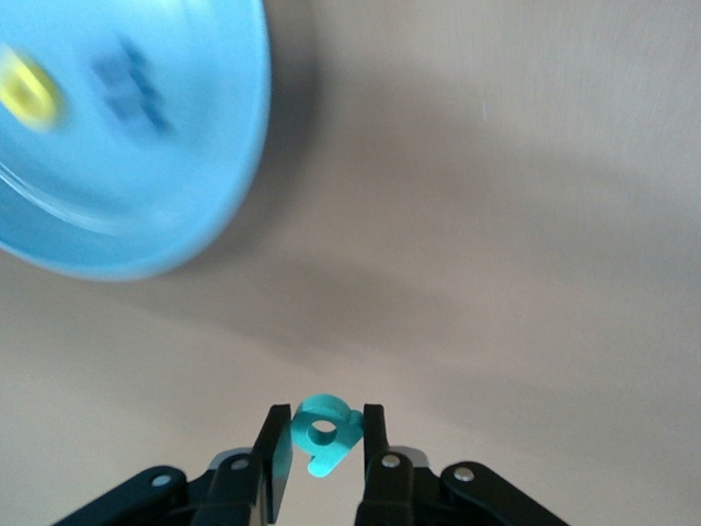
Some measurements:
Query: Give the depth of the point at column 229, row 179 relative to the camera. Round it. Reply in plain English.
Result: About 17 centimetres.
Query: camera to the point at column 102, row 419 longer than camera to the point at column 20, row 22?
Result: Yep.
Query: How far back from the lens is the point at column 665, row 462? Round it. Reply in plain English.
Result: I'd estimate 21 centimetres.
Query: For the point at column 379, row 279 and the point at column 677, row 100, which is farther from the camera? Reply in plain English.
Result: I think the point at column 379, row 279.
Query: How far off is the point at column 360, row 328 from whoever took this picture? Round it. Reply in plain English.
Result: It's about 22 centimetres away.
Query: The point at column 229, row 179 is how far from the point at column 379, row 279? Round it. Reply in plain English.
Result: Around 8 centimetres.
